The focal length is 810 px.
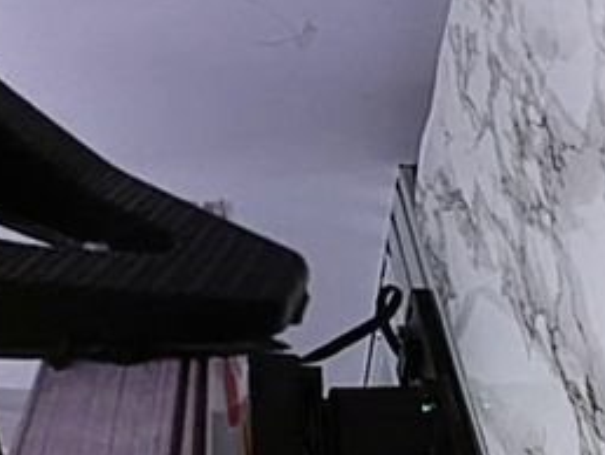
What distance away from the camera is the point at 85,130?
57.4 centimetres

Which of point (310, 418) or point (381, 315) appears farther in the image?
point (381, 315)

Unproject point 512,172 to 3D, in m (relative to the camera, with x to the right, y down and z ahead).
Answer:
(0.095, -0.025, 0.356)

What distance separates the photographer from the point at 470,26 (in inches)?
16.79

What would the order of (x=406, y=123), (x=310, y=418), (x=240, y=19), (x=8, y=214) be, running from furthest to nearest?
(x=406, y=123) → (x=240, y=19) → (x=310, y=418) → (x=8, y=214)

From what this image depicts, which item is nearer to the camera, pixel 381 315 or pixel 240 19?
pixel 240 19

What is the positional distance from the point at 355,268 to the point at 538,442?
0.350 m

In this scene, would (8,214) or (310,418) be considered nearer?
(8,214)

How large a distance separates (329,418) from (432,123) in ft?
0.645

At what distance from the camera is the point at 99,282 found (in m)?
0.081

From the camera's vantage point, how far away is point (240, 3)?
0.517 meters

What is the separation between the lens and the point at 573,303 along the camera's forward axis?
11.18 inches

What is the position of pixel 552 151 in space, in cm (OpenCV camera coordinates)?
(9.9, -3.0, 30.8)

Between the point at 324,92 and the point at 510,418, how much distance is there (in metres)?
0.286

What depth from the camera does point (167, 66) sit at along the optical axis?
0.544m

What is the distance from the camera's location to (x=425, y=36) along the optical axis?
0.532 m

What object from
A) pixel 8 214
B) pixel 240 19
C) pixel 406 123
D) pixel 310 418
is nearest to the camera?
pixel 8 214

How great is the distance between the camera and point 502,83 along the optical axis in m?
0.368

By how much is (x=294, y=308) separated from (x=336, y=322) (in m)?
0.610

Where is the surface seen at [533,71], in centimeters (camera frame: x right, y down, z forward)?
(9.8, -6.6, 32.8)

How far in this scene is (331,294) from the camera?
675 millimetres

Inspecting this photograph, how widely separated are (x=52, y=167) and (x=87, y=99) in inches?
18.60

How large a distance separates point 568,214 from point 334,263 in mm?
373
